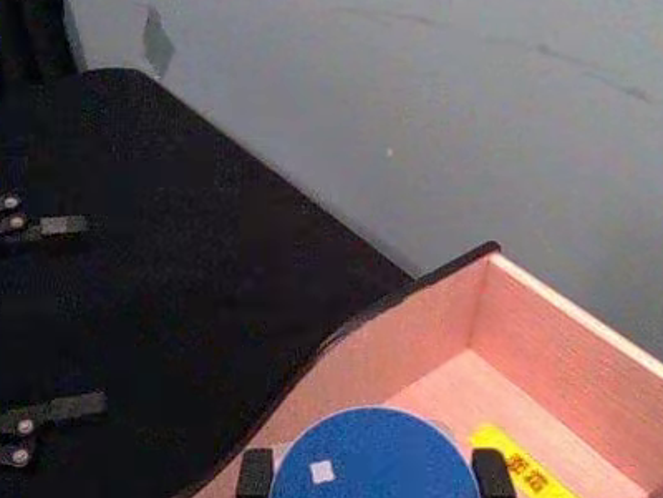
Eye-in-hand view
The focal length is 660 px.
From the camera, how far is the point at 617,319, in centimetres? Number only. 34.2
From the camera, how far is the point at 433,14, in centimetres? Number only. 35.9
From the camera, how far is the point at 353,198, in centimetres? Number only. 49.7
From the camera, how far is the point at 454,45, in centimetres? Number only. 35.7
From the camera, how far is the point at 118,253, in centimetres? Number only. 47.7
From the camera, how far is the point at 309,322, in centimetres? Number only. 42.3
